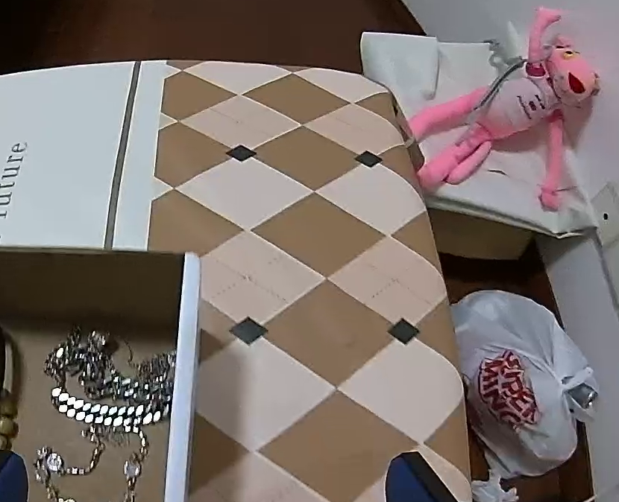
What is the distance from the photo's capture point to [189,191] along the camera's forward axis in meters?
0.264

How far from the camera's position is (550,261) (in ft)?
2.527

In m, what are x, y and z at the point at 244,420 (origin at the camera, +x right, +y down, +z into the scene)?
(-0.029, 0.078, 0.202)

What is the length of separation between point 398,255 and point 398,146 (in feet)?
0.304

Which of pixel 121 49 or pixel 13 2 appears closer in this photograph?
pixel 121 49

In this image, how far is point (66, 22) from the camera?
3.579 ft

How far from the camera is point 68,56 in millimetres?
1003

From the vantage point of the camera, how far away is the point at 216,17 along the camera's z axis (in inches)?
46.24

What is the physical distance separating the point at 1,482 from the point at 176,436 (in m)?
0.061

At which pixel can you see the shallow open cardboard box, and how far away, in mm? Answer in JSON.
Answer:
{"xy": [180, 418], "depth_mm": 130}

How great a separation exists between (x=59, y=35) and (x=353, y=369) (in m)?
1.275

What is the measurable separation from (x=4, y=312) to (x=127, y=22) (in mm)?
1194

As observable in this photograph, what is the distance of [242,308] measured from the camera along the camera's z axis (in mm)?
231

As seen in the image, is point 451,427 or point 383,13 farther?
point 383,13

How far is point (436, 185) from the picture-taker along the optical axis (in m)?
0.645

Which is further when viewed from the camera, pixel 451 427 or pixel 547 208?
pixel 547 208

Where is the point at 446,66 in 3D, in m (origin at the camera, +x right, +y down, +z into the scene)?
(0.281, -0.364, 0.827)

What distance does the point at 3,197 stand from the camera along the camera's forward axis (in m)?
0.240
